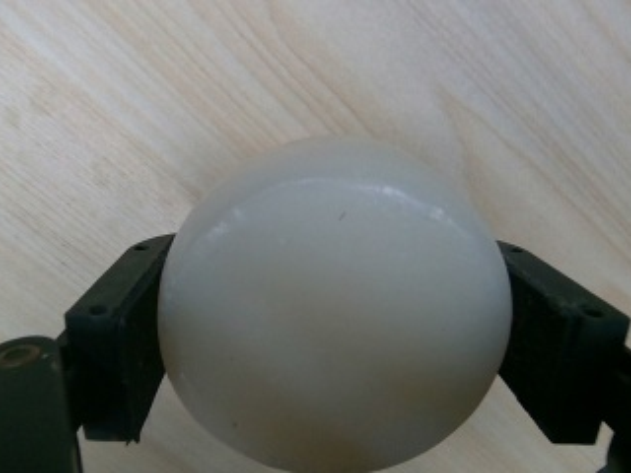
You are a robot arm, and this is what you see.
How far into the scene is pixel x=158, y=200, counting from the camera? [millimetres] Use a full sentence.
The camera is separated from pixel x=158, y=200 by 130 millimeters.

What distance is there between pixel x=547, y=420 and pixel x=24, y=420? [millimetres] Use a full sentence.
Measured in 3D, the distance from pixel x=547, y=420 to pixel x=24, y=420 is 80 millimeters.

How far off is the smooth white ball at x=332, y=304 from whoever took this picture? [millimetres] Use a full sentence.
Along the camera's viewing axis, the smooth white ball at x=332, y=304 is 72 millimeters out.

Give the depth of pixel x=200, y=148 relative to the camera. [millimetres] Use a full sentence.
The distance from the camera to pixel x=200, y=148 is 126 millimeters.

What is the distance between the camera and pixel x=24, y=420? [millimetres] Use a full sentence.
As far as I can tell, pixel x=24, y=420 is 50 millimeters from the camera.

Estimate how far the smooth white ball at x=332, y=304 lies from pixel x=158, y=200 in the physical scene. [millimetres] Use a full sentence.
distance from pixel x=158, y=200 to the smooth white ball at x=332, y=304 is roughly 80 millimeters

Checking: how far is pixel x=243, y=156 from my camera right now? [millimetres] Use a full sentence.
Seen from the camera, pixel x=243, y=156 lies at a depth of 128 millimeters.

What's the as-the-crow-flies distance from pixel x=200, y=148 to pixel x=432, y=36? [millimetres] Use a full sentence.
Pixel x=200, y=148 and pixel x=432, y=36 sit about 74 millimeters from each other.

